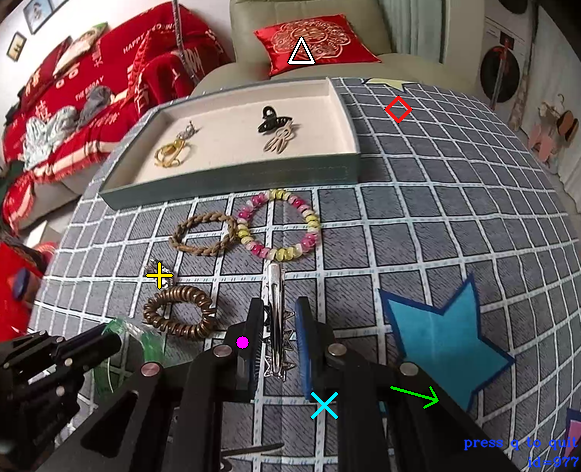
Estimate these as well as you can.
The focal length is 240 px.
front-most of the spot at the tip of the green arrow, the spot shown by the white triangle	The spot at the tip of the green arrow
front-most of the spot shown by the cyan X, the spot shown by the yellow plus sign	The spot shown by the cyan X
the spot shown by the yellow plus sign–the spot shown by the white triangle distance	877 millimeters
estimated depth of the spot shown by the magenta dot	82 millimeters
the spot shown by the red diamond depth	293 millimeters
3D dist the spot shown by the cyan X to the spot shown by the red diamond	370 millimeters
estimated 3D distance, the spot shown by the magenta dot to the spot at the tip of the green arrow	72 millimeters
